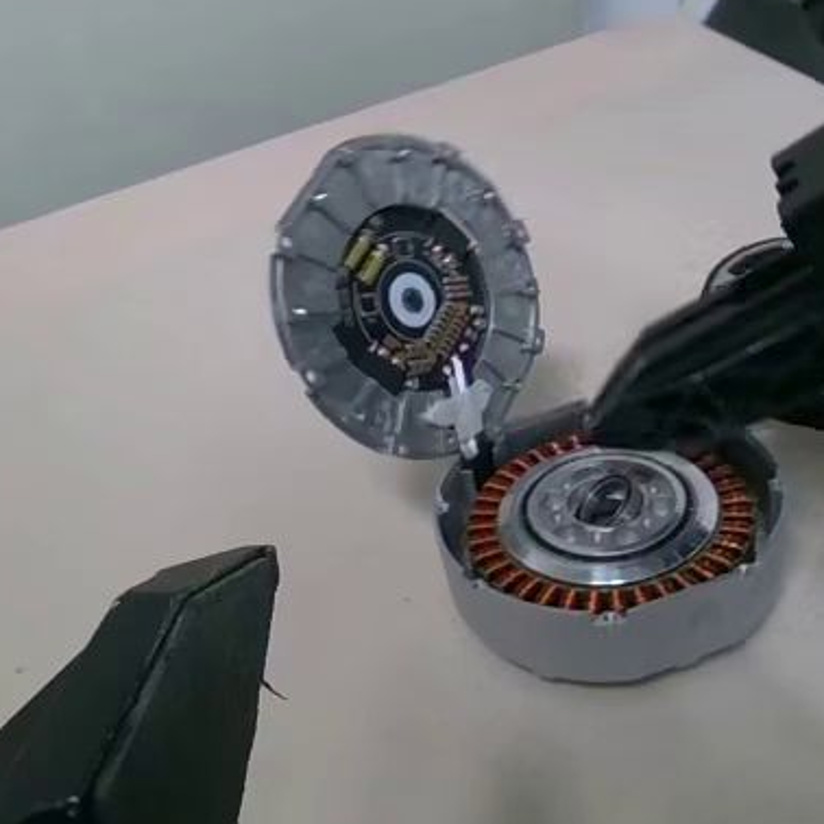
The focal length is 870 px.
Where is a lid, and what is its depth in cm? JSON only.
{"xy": [406, 291], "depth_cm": 21.1}
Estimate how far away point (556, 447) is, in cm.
22.2
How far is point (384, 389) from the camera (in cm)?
20.8
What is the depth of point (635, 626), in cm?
17.7
